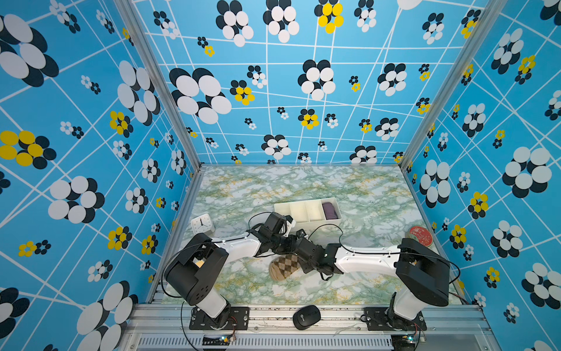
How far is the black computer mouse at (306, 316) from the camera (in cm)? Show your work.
Actual size ≈ 10.2 cm
Opposite edges: (293, 322), (319, 309)
Apparent size = √((319 - 293)² + (322 - 309)²) = 29 px
Focal length ≈ 220 px
Depth = focal length · actual size / apparent size = 220 · 10.2 / 29 = 77.4 cm
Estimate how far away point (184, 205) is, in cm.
111.3
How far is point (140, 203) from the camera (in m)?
0.810
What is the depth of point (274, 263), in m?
0.864
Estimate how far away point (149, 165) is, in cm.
85.3
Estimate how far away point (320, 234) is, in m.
0.948
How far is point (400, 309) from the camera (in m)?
0.627
